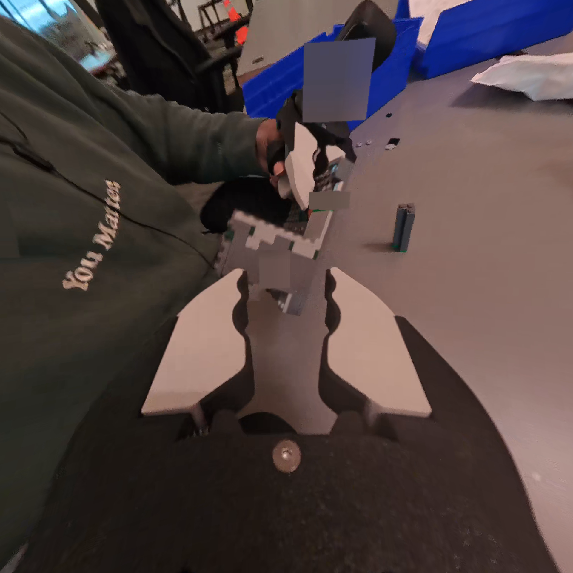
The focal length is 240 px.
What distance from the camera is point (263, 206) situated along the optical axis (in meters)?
0.389

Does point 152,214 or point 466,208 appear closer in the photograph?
point 152,214

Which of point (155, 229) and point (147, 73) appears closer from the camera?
point (155, 229)

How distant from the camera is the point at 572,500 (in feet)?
0.525

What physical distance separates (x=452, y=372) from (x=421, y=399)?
0.053 ft

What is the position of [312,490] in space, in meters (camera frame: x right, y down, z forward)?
(0.005, 0.038, 0.045)

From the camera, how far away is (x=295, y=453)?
5.1 centimetres

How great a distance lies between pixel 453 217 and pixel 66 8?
6.144 meters

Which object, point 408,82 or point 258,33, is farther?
point 258,33

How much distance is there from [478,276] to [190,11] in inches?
281.06

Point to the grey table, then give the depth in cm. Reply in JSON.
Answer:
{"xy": [465, 279], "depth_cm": 26.0}

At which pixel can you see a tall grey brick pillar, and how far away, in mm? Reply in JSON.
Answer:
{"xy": [403, 228], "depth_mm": 271}

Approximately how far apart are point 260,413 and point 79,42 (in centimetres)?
580.0

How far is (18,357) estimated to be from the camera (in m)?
0.146

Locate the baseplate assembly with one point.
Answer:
[272, 241]

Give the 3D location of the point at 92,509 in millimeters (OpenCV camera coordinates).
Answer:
(-36, 42, 45)

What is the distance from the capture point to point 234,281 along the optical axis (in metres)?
0.113

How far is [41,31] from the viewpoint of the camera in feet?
11.628

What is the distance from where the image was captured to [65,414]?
16.7cm

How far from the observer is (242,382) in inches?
2.79
